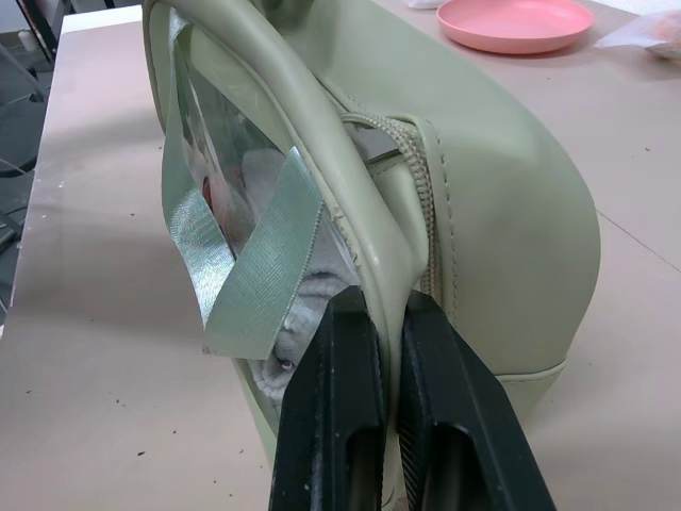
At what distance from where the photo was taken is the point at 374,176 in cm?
9.6

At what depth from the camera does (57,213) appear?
320 mm

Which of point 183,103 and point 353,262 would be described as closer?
point 353,262

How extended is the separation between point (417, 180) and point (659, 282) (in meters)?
0.22

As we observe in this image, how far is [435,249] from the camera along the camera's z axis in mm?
97

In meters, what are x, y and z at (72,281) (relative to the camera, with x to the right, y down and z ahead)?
(-0.169, 0.017, 0.267)

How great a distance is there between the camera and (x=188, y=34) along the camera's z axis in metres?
0.15

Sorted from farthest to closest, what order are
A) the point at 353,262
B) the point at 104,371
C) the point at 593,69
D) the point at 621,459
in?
the point at 593,69, the point at 104,371, the point at 621,459, the point at 353,262

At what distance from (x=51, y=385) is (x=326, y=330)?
0.21 metres

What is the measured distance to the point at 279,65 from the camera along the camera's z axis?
0.10 metres

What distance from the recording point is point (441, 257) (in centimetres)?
9.8

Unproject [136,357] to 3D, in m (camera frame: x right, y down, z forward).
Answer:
(-0.106, 0.055, 0.223)

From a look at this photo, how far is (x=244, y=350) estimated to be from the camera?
0.13 metres

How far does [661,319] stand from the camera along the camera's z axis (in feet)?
0.70

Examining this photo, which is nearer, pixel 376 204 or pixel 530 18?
pixel 376 204

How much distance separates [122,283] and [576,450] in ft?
0.85

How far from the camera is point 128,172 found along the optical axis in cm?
35.3

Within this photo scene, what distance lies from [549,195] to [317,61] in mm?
73

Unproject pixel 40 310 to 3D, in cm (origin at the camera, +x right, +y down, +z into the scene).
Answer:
(-17.9, 3.3, 25.2)

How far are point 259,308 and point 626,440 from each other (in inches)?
6.50

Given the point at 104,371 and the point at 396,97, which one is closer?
the point at 396,97

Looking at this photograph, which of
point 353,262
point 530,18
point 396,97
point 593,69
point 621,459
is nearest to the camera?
point 353,262

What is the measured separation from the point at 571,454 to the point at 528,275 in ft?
0.37
